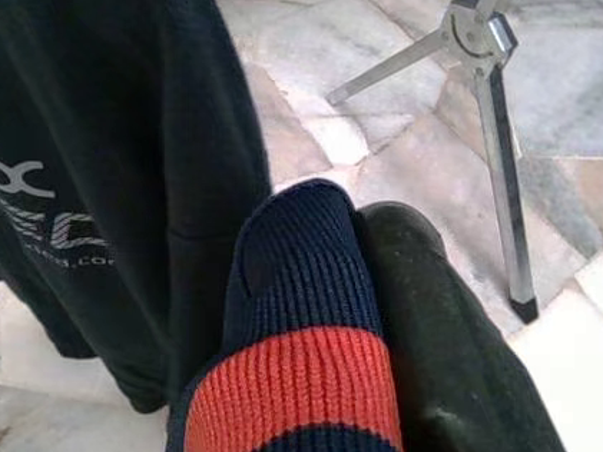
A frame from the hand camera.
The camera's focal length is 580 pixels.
[request] If I'm looking through this camera, how far away is the point at (410, 176)?
[reply] 35.0 inches
[request] How far does the camera sit from the point at (546, 249)?
[reply] 33.4 inches
[request] Tell me the distance from the camera to the point at (364, 231).
[reply] 3.2 inches
[request] Along the viewing direction, how far away is the navy garment located at (288, 395)?
[reply] 2.3 inches
[request] camera to the point at (570, 180) distance pls
[reply] 35.6 inches
[request] Next: the point at (251, 138) or the point at (413, 279), which is closer to the camera?
[reply] the point at (413, 279)
